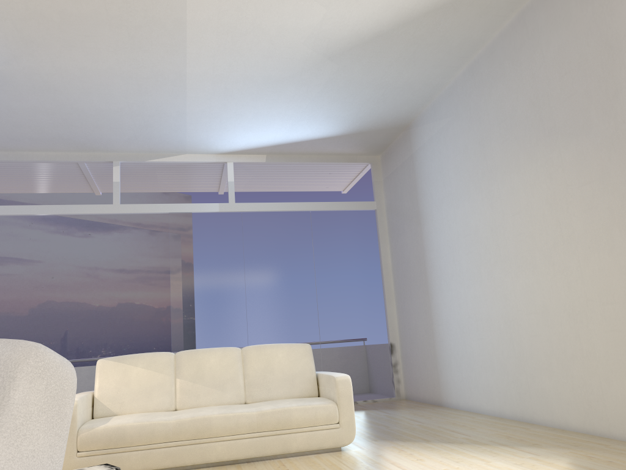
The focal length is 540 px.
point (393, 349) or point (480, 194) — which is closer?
point (480, 194)

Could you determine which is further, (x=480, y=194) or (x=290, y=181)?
(x=290, y=181)

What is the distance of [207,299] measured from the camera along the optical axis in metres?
7.29

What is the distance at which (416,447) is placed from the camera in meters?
4.13

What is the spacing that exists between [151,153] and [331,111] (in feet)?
8.69

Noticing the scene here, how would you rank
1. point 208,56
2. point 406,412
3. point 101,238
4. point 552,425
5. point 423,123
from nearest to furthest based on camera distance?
point 552,425, point 208,56, point 406,412, point 423,123, point 101,238

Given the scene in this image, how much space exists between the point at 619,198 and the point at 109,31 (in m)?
4.26

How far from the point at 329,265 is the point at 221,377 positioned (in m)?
3.40

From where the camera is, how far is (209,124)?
6.71 metres

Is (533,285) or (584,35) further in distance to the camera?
(533,285)

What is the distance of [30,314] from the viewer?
35.9 ft

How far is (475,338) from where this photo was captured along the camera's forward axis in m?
5.68

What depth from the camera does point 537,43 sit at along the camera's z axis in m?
4.58

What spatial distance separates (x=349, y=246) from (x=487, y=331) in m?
2.85

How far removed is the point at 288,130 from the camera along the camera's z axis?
7.07 m

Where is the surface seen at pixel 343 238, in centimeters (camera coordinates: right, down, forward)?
(45, 5, 791)

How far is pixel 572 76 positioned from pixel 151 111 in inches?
172

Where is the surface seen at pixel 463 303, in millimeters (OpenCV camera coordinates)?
(1638, 744, 5917)

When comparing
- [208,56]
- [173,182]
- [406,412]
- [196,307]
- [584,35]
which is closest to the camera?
[584,35]

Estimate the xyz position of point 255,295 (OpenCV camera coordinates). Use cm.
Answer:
(-79, 84, 744)

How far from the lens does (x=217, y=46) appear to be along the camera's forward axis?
5.02 meters

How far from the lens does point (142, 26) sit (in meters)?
4.64

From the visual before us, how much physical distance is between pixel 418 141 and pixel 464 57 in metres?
1.52
